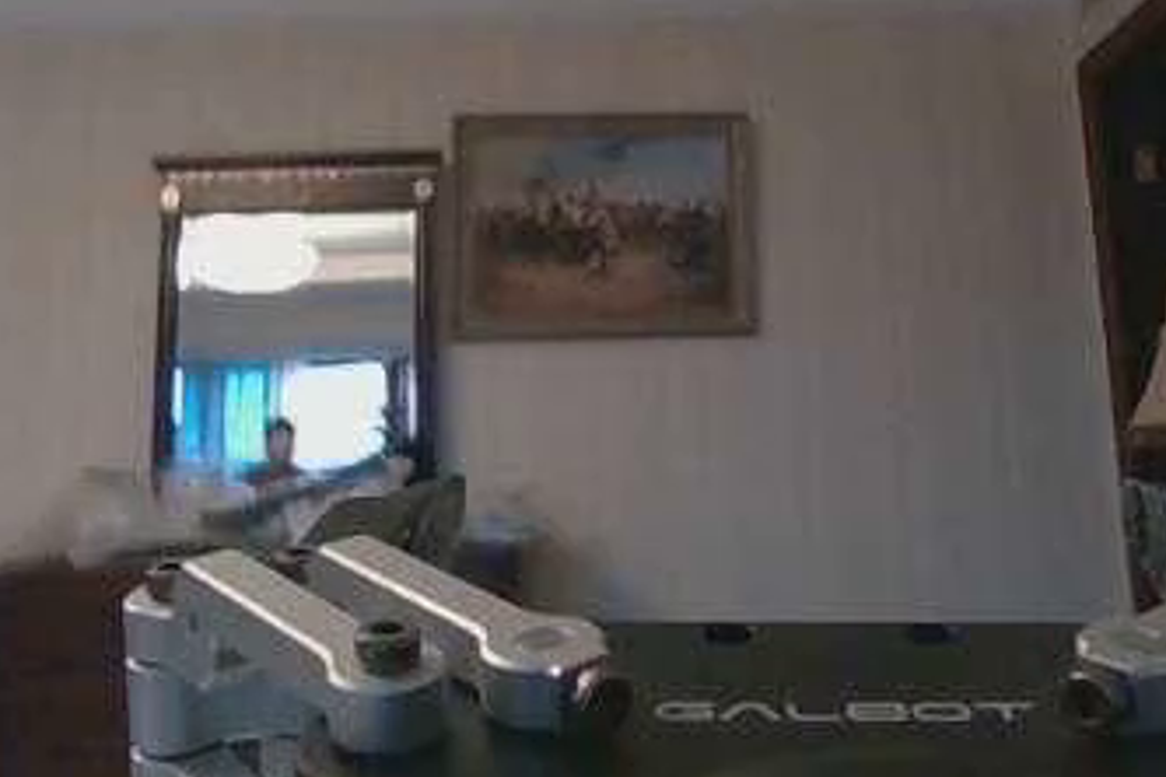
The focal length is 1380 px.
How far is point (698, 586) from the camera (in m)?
3.537
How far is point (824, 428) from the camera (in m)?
3.659
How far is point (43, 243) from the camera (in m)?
3.592
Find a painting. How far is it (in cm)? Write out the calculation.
Pixel: (593, 222)
Endpoints: (453, 227), (751, 227)
Apparent size = 751 - 453 = 298 px
Real size ≈ 80.3 cm
Depth = focal length × real size / apparent size = 1380 × 80.3 / 298 = 371.9 cm
